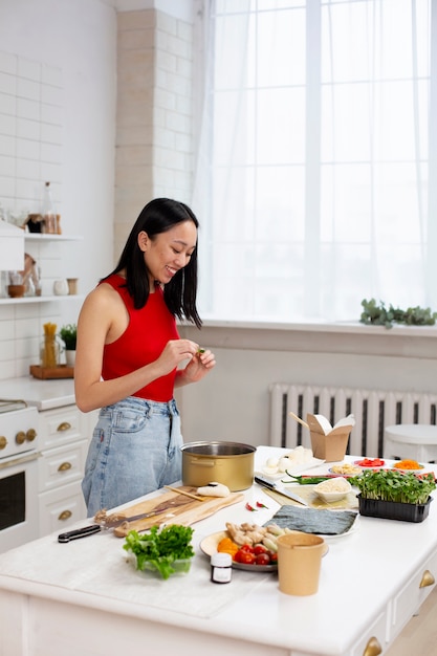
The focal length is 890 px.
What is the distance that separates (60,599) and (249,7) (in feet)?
14.7

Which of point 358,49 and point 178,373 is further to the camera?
point 358,49

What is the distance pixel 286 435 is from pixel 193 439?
2.15 feet

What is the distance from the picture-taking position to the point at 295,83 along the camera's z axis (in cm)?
544

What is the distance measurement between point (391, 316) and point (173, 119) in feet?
6.07

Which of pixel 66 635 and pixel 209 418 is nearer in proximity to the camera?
pixel 66 635

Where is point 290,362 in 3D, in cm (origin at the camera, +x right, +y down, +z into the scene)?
(44, 20, 534)

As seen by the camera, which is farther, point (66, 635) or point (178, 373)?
point (178, 373)

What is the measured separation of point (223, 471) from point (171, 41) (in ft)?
12.0

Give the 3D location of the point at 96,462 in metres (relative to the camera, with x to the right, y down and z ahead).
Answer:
(-0.37, 0.41, 2.69)

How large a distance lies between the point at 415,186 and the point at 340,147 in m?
0.52

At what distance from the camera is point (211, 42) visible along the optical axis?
5602 millimetres

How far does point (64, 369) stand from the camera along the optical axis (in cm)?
472

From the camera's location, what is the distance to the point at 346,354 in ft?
17.0

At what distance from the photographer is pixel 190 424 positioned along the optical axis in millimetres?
5609

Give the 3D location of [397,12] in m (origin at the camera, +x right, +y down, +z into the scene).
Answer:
(1.03, -1.82, 5.11)

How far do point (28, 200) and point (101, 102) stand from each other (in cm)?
96

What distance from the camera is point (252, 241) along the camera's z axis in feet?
18.2

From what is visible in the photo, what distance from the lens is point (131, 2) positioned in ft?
17.7

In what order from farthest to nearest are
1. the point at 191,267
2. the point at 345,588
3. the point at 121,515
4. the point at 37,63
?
the point at 37,63
the point at 191,267
the point at 121,515
the point at 345,588

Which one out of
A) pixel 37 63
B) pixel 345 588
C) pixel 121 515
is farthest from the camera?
pixel 37 63

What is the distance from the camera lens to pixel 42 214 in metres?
4.78

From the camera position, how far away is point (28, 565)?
196cm
